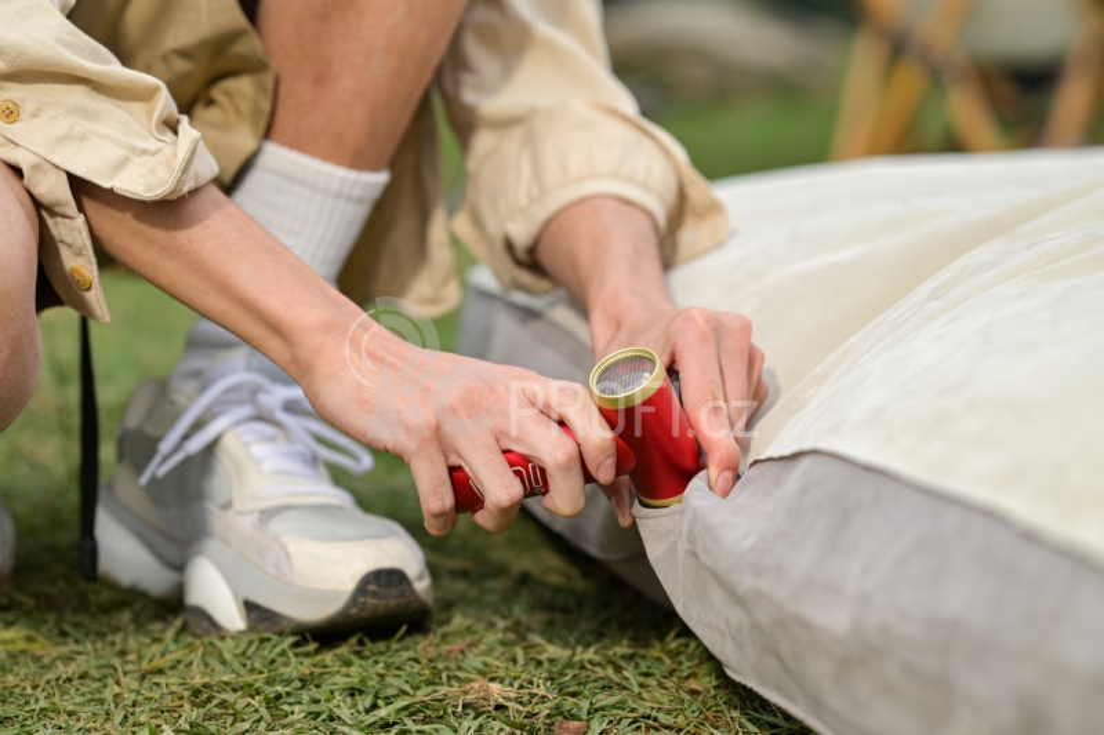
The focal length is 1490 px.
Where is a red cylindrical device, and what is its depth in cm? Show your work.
Position in the image: (526, 476)
Edge pixels: (453, 491), (631, 454)
Apparent size = sqrt((631 - 453)**2 + (491 - 454)**2) = 182 px
Actual size ~ 10.1 cm
Depth = focal length * actual size / apparent size = 1490 * 10.1 / 182 = 82.7 cm
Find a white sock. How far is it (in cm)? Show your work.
Position in the image: (294, 221)
Edge pixels: (173, 378), (341, 166)
Apparent size = sqrt((341 - 173)**2 + (378 - 166)**2) = 270 px
Actual size ~ 19.1 cm
Depth = focal length * actual size / apparent size = 1490 * 19.1 / 270 = 105.4 cm
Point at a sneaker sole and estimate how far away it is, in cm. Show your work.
Position in the image: (251, 589)
Edge pixels: (100, 561), (422, 619)
Apparent size = sqrt((422 - 100)**2 + (619 - 561)**2) = 327 px
Actual size ~ 21.2 cm
Depth = focal length * actual size / apparent size = 1490 * 21.2 / 327 = 96.6 cm
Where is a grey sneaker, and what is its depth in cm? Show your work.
Position in the image: (251, 510)
Edge pixels: (122, 428), (420, 618)
Apparent size = sqrt((420 - 122)**2 + (618 - 428)**2) = 353 px
Actual size ~ 24.0 cm
Depth = focal length * actual size / apparent size = 1490 * 24.0 / 353 = 101.3 cm
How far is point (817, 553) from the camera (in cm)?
70.8
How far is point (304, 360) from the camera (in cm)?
86.4
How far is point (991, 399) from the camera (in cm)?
69.1
